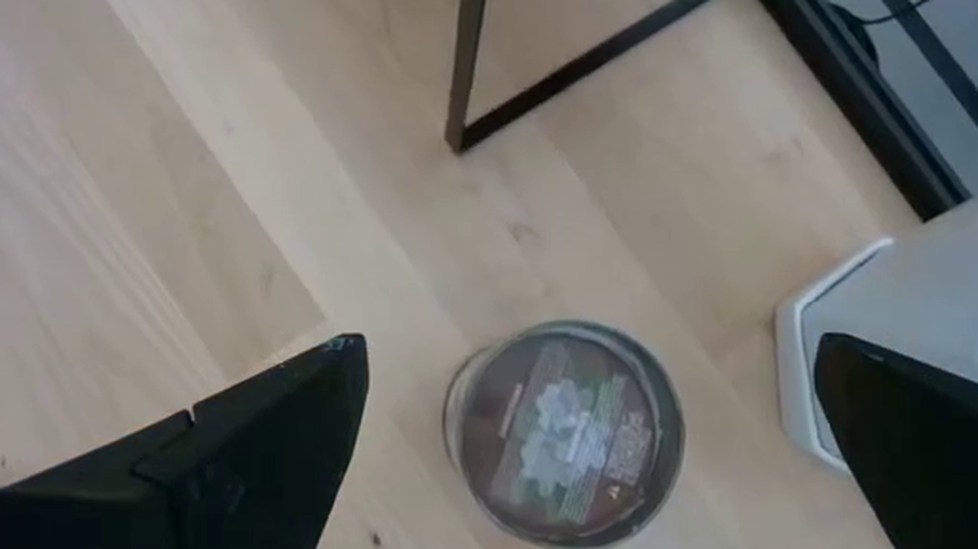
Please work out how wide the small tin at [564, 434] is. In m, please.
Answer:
0.075m
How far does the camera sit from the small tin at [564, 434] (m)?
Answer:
0.208m
